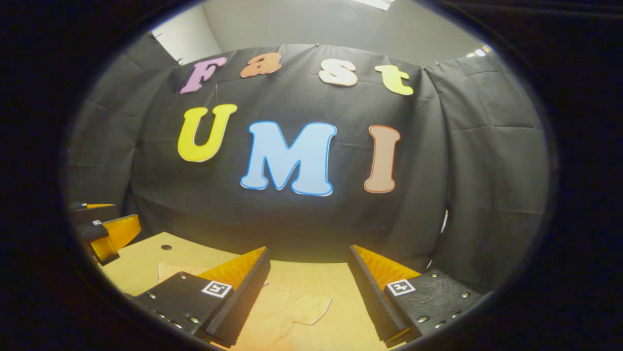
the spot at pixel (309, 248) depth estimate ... 24 in
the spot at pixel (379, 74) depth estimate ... 25 in
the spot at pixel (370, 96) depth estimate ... 25 in
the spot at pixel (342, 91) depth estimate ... 25 in
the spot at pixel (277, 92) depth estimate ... 25 in
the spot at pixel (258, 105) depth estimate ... 25 in
